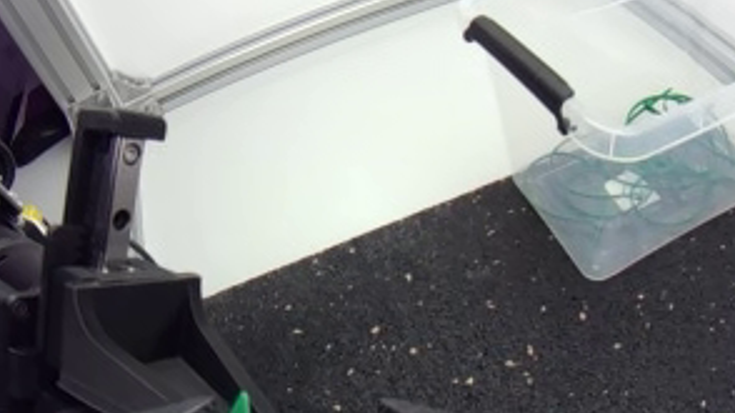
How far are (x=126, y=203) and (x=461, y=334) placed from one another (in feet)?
1.02

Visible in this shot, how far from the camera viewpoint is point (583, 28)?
17.39 inches

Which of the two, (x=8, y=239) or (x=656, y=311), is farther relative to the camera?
(x=656, y=311)

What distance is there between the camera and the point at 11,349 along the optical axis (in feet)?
0.46

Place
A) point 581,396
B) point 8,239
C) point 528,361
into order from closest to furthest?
1. point 8,239
2. point 581,396
3. point 528,361

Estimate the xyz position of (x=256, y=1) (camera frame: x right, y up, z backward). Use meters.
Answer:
(-0.144, 0.280, -0.726)

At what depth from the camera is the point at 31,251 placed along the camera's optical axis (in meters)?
0.18

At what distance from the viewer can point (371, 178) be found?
0.56m

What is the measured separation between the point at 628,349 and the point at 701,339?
0.06 meters

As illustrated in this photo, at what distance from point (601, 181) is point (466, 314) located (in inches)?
6.19

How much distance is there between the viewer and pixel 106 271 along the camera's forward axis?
6.00 inches

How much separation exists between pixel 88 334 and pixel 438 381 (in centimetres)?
30.6

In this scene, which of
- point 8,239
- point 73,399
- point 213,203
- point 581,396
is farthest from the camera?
point 213,203

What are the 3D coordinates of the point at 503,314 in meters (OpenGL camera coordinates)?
(0.105, -0.080, -0.421)

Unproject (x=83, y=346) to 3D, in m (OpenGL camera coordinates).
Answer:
(-0.073, -0.036, -0.131)

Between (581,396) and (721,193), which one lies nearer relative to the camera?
(581,396)

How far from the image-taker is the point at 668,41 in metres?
0.48

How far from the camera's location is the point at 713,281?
398mm

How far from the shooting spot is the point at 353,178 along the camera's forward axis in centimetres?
56.4

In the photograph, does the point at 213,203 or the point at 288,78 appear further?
the point at 288,78

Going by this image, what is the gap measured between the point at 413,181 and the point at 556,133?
0.675 ft

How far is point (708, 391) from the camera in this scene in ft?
1.12

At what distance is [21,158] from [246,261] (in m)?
0.48
